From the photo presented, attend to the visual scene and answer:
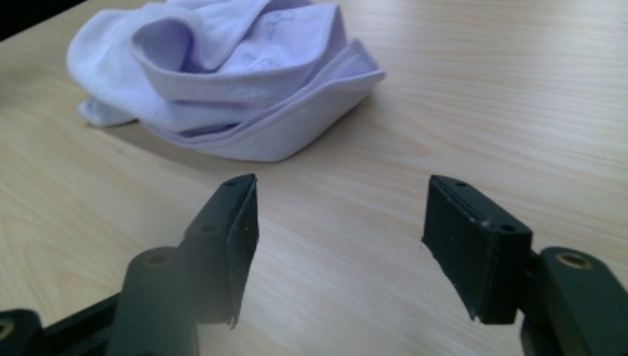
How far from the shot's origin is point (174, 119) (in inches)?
8.09

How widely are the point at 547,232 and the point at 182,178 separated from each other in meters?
0.208

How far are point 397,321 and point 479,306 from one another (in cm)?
7.0

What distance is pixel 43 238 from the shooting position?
204 millimetres

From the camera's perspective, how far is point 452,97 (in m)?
0.220

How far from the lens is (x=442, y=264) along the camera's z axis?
0.091 metres

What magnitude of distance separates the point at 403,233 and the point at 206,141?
131mm

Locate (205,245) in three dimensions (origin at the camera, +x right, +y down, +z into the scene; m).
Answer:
(-0.022, 0.014, 0.067)

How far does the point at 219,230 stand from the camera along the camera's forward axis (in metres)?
0.068

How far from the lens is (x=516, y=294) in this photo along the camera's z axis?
7.0cm

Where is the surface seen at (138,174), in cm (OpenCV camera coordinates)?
(-12.4, -0.2, 22.7)

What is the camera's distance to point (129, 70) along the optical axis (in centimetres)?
23.3

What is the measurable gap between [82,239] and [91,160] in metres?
0.077

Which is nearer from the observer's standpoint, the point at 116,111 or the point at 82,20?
the point at 116,111

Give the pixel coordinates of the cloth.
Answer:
(230, 73)

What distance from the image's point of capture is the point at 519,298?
70 mm

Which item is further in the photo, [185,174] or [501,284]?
[185,174]

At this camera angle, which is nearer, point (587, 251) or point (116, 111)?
point (587, 251)
